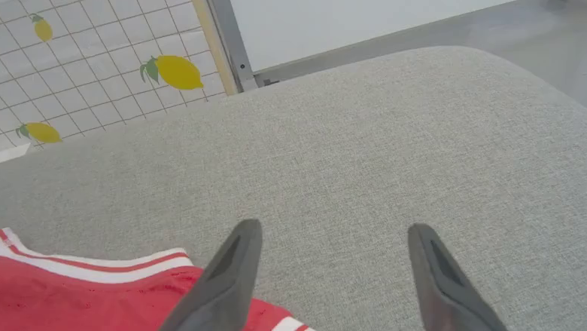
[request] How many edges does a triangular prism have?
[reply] Nine edges
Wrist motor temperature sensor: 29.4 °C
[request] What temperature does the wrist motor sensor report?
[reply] The wrist motor sensor reports 29.4 °C.
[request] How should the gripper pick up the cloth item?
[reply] Pinch a loose fold of the cloth gently and lift it slowly so it doesn't snag or slip.
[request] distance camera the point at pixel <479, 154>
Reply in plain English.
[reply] Roughly 26.8 cm from the viewpoint.
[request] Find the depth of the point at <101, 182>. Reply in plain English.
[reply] It's about 30.8 cm away.
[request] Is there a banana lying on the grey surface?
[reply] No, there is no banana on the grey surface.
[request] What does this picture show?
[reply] A red cloth with white trim lies on a speckled grey surface in front of two dark gripper fingers, with a lemon-patterned grid and a white panel behind.
